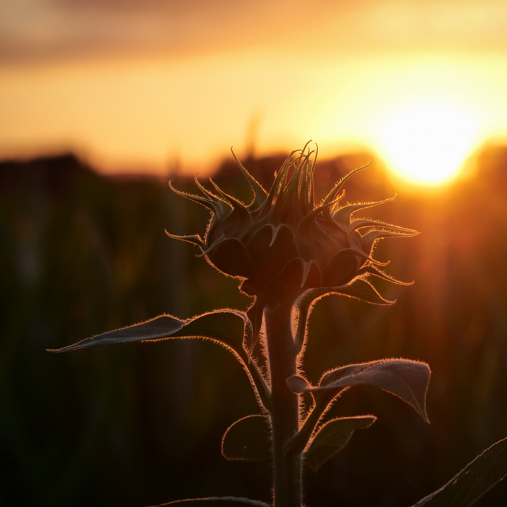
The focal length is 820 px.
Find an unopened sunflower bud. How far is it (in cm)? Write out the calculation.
Pixel: (290, 232)
Opposite edges: (169, 234), (413, 234)
Apparent span = 413 - 169 = 244 px
Physical span ≈ 9.4 cm
Depth = focal length * physical span / apparent span = 820 * 9.4 / 244 = 31.6 cm
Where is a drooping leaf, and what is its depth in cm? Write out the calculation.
Pixel: (173, 328)
Opposite edges: (50, 349), (243, 324)
Apparent span = sqrt((243 - 50)^2 + (349 - 324)^2) = 195 px
Physical span ≈ 7.6 cm
Depth = focal length * physical span / apparent span = 820 * 7.6 / 195 = 32.0 cm
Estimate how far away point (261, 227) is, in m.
0.311
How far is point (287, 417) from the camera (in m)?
0.312
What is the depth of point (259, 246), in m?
0.307
